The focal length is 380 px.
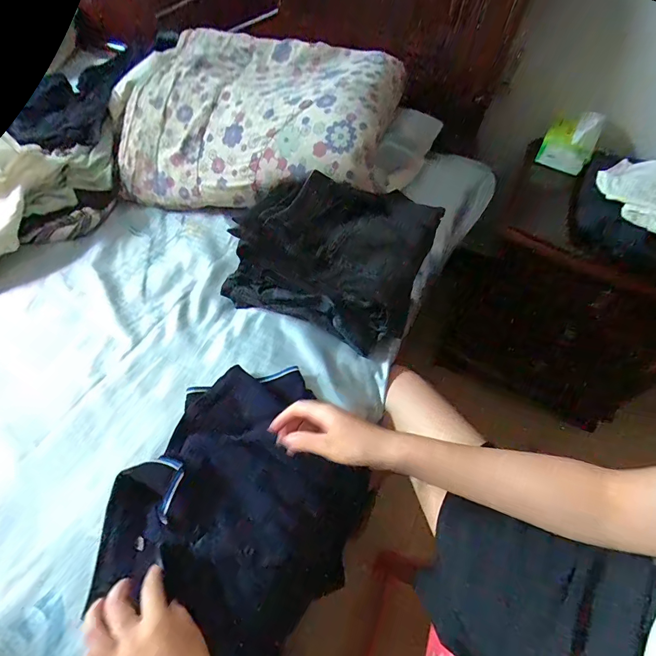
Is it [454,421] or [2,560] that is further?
[454,421]

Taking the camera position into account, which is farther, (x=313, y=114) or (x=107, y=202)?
(x=107, y=202)

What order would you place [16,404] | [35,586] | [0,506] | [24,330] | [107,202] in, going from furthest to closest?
[107,202], [24,330], [16,404], [0,506], [35,586]

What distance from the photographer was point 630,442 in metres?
0.838

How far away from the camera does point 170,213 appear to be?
2.519ft

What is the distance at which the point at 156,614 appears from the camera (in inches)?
13.34

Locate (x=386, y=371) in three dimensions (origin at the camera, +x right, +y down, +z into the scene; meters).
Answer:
(0.090, 0.068, 0.590)

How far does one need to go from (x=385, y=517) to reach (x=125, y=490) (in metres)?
0.335

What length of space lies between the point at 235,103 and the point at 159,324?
424mm

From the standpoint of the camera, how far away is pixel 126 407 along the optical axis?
53.8cm

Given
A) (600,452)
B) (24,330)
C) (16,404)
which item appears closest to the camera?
(16,404)

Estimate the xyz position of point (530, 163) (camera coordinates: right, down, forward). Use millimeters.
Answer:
(448, -364, 847)

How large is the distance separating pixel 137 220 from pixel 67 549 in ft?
1.857

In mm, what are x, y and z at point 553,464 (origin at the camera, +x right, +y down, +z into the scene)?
(213, 129, 361)

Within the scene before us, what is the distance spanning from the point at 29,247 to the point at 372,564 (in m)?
0.753

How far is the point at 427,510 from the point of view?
0.530 meters

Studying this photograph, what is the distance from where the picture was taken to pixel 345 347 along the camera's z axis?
1.929 ft

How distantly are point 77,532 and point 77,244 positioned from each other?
0.494m

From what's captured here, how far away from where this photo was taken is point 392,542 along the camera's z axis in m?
0.515

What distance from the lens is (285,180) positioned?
0.679m

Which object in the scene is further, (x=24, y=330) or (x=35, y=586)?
(x=24, y=330)

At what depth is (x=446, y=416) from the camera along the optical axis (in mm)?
567

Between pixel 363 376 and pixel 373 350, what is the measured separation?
0.043 meters
